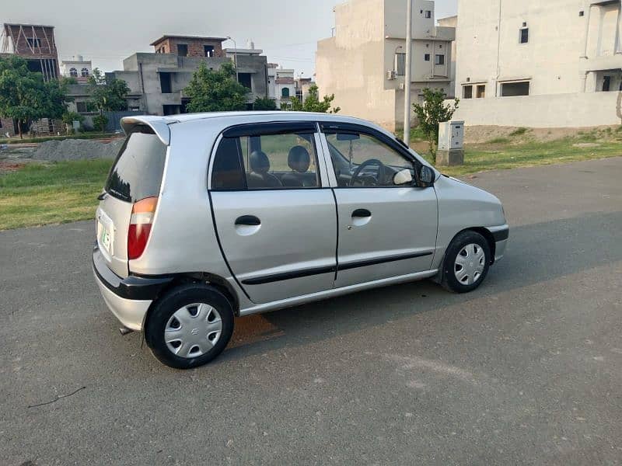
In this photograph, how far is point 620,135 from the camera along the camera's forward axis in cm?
2556

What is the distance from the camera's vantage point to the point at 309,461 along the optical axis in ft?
8.92

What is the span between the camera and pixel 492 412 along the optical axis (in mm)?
3129

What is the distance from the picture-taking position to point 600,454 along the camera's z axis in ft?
8.96

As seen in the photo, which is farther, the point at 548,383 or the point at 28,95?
the point at 28,95

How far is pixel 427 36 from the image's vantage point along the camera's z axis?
45.4 metres

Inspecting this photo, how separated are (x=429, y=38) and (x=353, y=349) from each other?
46.3 meters

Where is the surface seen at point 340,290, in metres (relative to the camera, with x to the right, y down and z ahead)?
(0.25, 0.49, 4.36)

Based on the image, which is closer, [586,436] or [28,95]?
[586,436]

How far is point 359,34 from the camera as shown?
47.1 m

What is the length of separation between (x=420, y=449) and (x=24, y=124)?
59.2m

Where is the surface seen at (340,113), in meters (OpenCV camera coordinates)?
(2.83, -11.68, 50.38)

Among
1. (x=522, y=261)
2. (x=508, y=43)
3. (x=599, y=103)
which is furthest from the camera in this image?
(x=508, y=43)

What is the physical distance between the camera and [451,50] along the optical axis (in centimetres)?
4781

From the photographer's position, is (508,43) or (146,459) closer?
(146,459)

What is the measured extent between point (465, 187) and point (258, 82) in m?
53.6

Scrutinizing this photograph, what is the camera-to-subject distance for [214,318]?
12.3ft

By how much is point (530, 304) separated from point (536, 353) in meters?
1.05

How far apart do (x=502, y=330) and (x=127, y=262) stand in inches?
117

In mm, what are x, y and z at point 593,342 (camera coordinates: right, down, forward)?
(2181, 849, 3998)

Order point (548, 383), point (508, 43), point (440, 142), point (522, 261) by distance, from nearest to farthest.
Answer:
point (548, 383)
point (522, 261)
point (440, 142)
point (508, 43)

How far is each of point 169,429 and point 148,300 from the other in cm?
89

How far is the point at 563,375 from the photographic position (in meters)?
3.52
